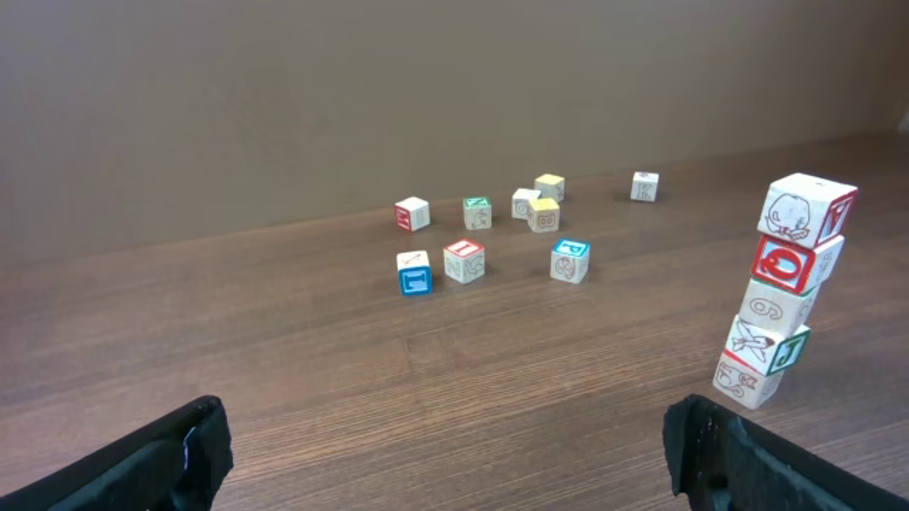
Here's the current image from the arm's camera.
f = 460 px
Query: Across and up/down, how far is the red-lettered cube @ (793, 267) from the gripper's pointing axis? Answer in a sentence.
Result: Go 189 millimeters to the right and 45 millimeters down.
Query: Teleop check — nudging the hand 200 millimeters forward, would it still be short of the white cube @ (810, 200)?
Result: no
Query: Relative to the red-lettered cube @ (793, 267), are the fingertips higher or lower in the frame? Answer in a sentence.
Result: In the frame, the fingertips appear lower than the red-lettered cube @ (793, 267).
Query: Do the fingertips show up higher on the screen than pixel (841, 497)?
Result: Yes.
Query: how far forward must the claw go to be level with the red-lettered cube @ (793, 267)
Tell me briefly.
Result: Estimated 156 millimeters.
